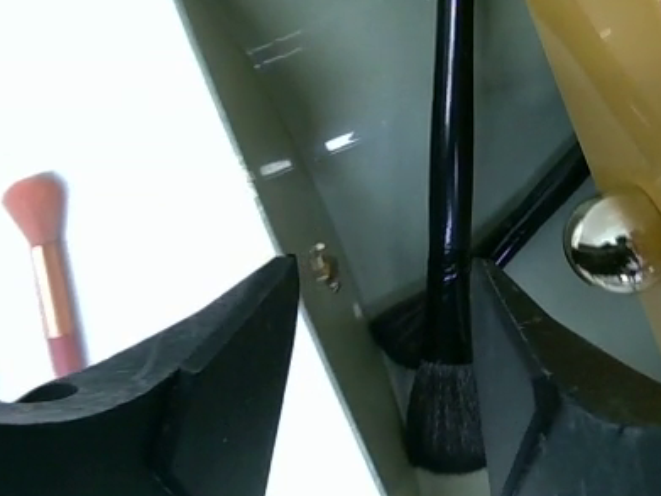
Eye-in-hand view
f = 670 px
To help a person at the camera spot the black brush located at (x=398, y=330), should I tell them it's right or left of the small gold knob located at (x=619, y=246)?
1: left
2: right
1: left
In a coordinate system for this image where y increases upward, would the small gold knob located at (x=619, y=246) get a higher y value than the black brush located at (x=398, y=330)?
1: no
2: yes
2: yes
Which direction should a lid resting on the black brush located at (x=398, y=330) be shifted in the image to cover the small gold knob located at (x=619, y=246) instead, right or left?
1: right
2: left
1: right
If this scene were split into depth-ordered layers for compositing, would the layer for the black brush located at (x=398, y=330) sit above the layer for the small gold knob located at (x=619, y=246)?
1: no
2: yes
1: no
